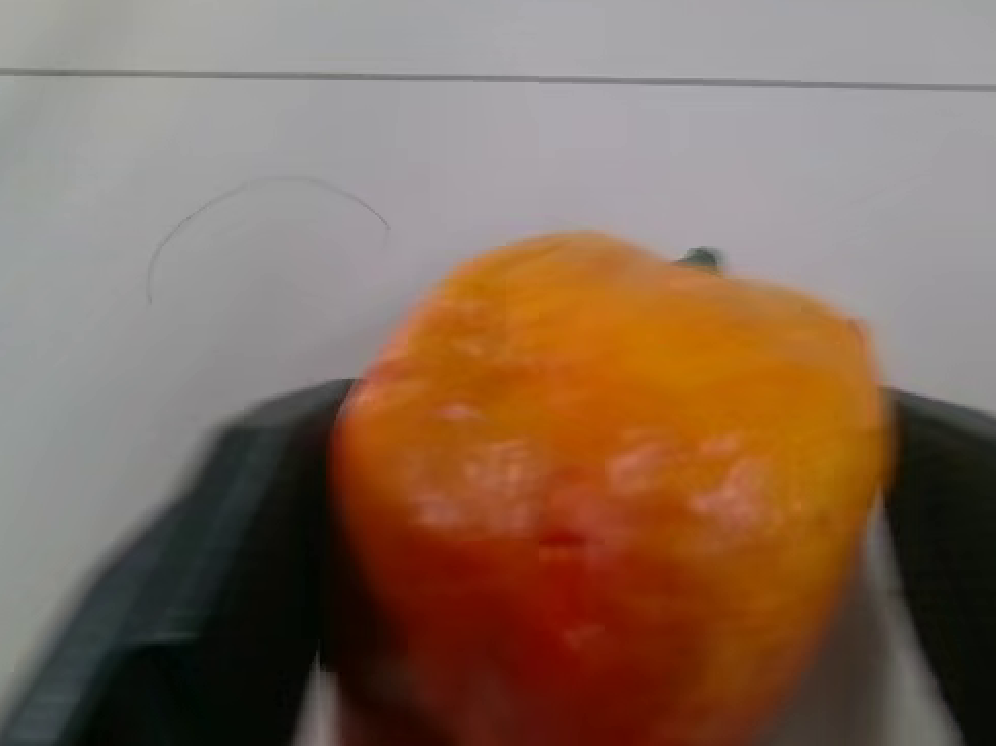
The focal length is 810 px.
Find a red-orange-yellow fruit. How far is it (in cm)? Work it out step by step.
Position in the image: (609, 453)
Endpoints: (353, 551), (853, 551)
Span in pixels = 853 − 353 = 500 px
Real span ≈ 4.5 cm
Depth = focal length × real span ÷ span in pixels = 810 × 4.5 ÷ 500 = 7.3 cm
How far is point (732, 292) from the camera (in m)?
0.085
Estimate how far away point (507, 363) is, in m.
0.075
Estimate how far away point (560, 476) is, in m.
0.066
